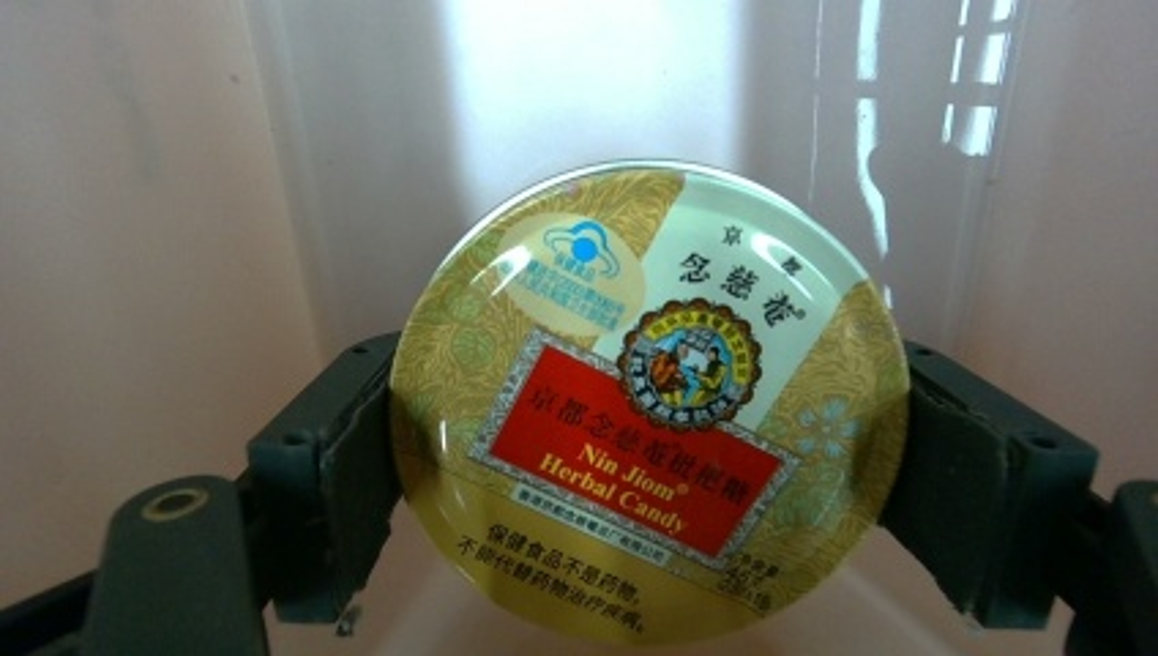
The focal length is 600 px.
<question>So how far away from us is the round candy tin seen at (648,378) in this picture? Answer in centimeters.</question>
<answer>about 7.1 cm</answer>
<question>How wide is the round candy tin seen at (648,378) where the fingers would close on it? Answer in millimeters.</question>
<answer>about 63 mm</answer>
